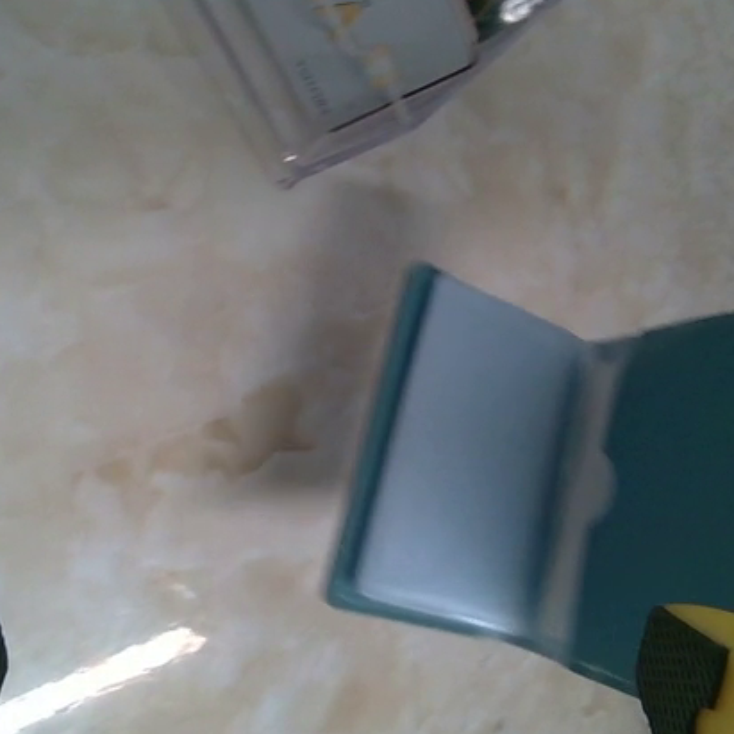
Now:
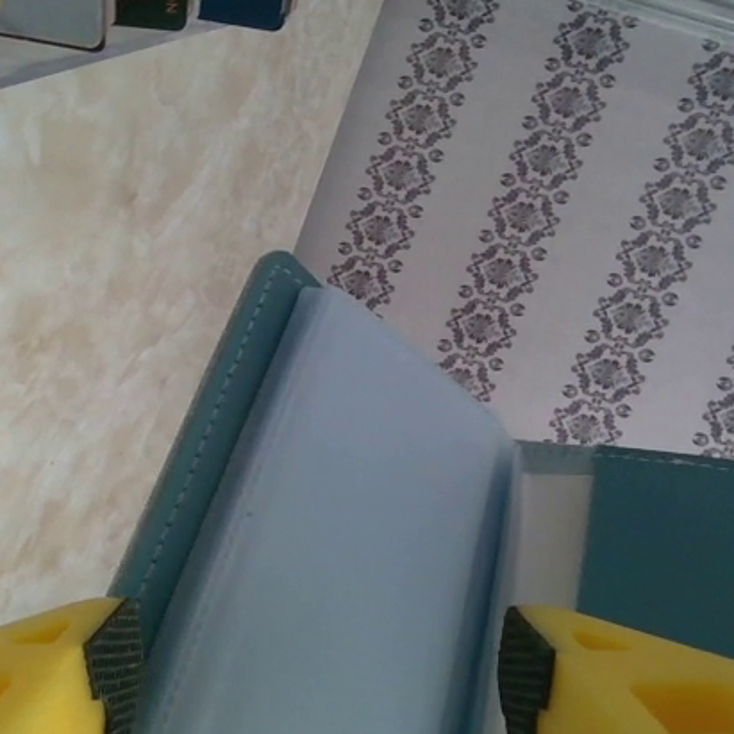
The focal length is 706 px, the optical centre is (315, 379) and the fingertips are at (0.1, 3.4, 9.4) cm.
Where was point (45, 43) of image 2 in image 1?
[434, 84]
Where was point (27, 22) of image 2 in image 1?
[417, 77]
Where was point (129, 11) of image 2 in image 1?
[487, 26]
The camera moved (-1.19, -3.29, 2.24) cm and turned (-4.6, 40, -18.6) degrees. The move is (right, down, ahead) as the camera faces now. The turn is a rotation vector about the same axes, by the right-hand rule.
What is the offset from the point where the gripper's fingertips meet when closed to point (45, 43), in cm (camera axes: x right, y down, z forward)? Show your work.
Same point in image 1: (434, 84)
Lens distortion: small
Corrected for the turn = (434, 84) rotated by (4.6, -40, 18.6) degrees = (26, -43)
Disparity in y = -43 - 43 = -86 px
Pixels from centre = -43 - 379 = -422 px
Depth = (focal length * move down - pixels from centre * move ahead) / disparity = (706 * (-3.29) - (-422) * 2.24) / (-86) = (-2322.74 - (-945.28)) / (-86) = -1377.46 / (-86) = 16.0 cm
Right of the camera = (x - centre x) * depth / focal length = (45 - 315) * 16.0 / 706 = -6.1 cm
Down from the camera = (y - centre y) * depth / focal length = (43 - 379) * 16.0 / 706 = -7.6 cm
From the fingertips = (right, down, depth) - fingertips = (-6.1, -7.6, 16.0) - (0.1, 3.4, 9.4) = (-6.2, -11.0, 6.6) cm
Between the fingers? no
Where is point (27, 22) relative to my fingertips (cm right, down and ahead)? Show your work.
Same point in image 1: (417, 77)
Lens distortion: small
Corrected for the turn = (417, 77) rotated by (4.6, -40, 18.6) degrees = (10, -63)
Disparity in y = -63 - 22 = -85 px
Pixels from centre = -63 - 379 = -442 px
Depth = (focal length * move down - pixels from centre * move ahead) / disparity = (706 * (-3.29) - (-442) * 2.24) / (-85) = (-2322.74 - (-990.08)) / (-85) = -1332.66 / (-85) = 15.7 cm
Right of the camera = (x - centre x) * depth / focal length = (27 - 315) * 15.7 / 706 = -6.4 cm
Down from the camera = (y - centre y) * depth / focal length = (22 - 379) * 15.7 / 706 = -7.9 cm
From the fingertips = (right, down, depth) - fingertips = (-6.4, -7.9, 15.7) - (0.1, 3.4, 9.4) = (-6.5, -11.3, 6.3) cm
Between the fingers? no
